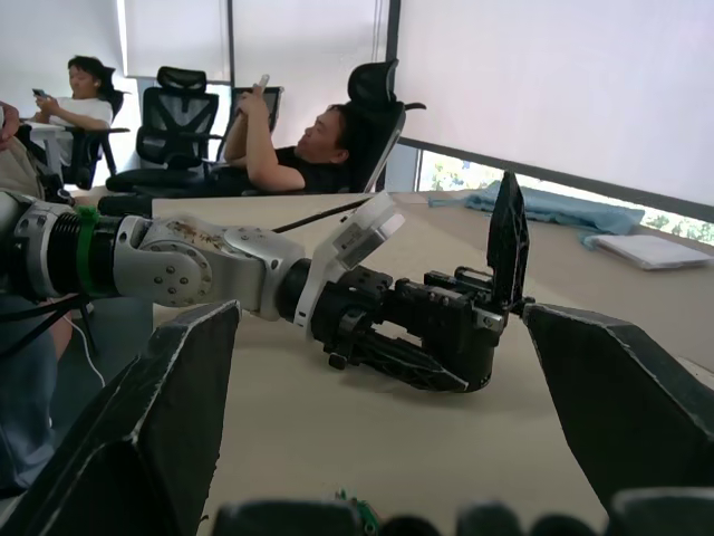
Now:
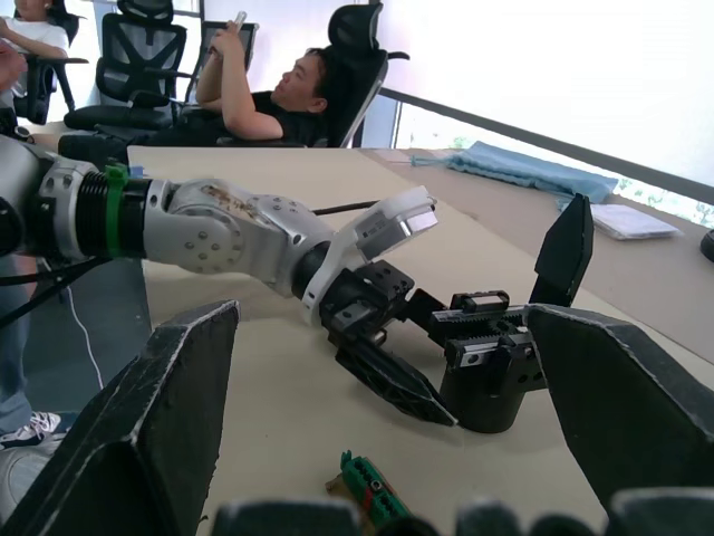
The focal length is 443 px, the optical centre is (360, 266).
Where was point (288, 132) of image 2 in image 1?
[310, 182]
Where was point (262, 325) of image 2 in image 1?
[265, 362]
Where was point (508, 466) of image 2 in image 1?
[522, 509]
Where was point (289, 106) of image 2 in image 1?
[312, 159]
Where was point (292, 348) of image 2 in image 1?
[293, 385]
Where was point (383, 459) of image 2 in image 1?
[381, 500]
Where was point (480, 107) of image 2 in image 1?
[498, 150]
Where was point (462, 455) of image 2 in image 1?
[470, 496]
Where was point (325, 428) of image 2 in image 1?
[320, 467]
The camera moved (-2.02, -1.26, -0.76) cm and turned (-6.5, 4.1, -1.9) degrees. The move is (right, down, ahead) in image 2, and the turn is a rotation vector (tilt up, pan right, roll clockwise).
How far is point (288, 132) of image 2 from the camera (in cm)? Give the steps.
In image 1: (310, 182)
Lens distortion: small
Without the rotation = (310, 182) rotated by (6.5, -4.1, 1.9) degrees = (279, 125)
Parallax in x = 279 − 288 = -9 px, too small to triangulate
Depth by eye ≈ 119.6 cm
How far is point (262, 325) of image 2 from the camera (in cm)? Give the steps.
In image 1: (265, 362)
Lens distortion: small
Without the rotation = (265, 362) rotated by (6.5, -4.1, 1.9) degrees = (231, 308)
Parallax in x = 231 − 262 = -31 px
Pixels from centre = 231 − 360 = -129 px
Depth = (focal length × move right − pixels from centre × move ahead) ÷ parallax = (443 × (-2.02) − (-129) × (-0.76)) ÷ (-31) = (-894.86 − 98.04) ÷ (-31) = -992.9 ÷ (-31) = 32.0 cm
